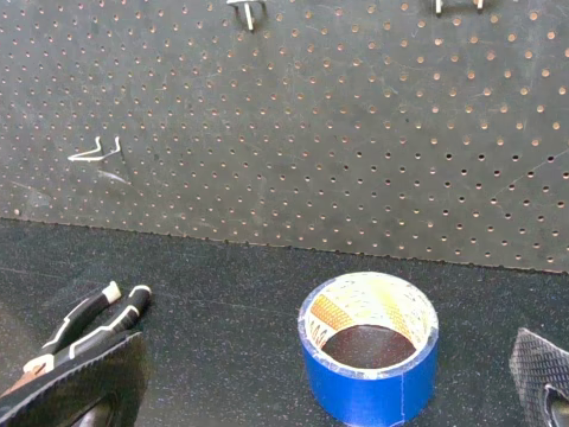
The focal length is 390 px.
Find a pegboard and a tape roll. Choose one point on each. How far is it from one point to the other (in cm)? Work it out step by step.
Pegboard: pixel (484, 136), depth: about 32.0 cm
Tape roll: pixel (378, 396), depth: about 22.3 cm
Gap across the image: about 19.6 cm
Depth gap = 32.0 - 22.3 = 9.7 cm
Straight-line distance = sqrt(gap across the image^2 + depth gap^2) = sqrt(19.6^2 + 9.7^2) = 21.9 cm
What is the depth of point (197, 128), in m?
0.391
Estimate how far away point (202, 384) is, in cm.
27.7
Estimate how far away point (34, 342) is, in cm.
32.8
